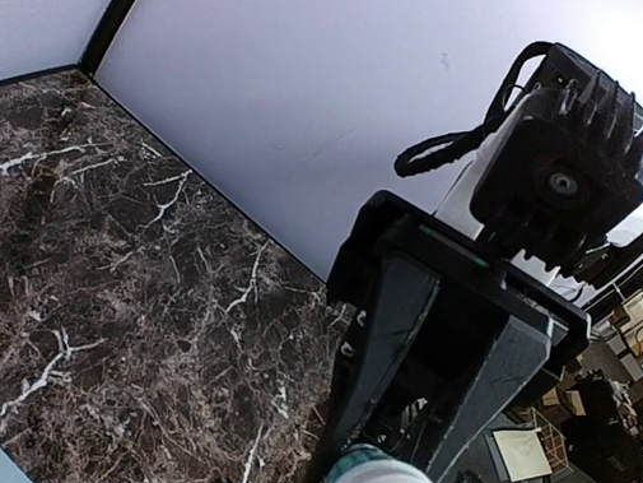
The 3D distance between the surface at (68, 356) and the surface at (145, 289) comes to 14 centimetres.
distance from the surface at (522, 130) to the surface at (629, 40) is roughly 66 centimetres
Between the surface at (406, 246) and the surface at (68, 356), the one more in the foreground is the surface at (406, 246).
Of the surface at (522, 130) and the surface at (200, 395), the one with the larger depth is the surface at (200, 395).
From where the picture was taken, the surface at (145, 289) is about 48 centimetres away.
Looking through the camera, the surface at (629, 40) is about 51 centimetres away.
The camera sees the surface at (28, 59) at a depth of 56 centimetres.
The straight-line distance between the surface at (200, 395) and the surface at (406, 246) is 36 centimetres.
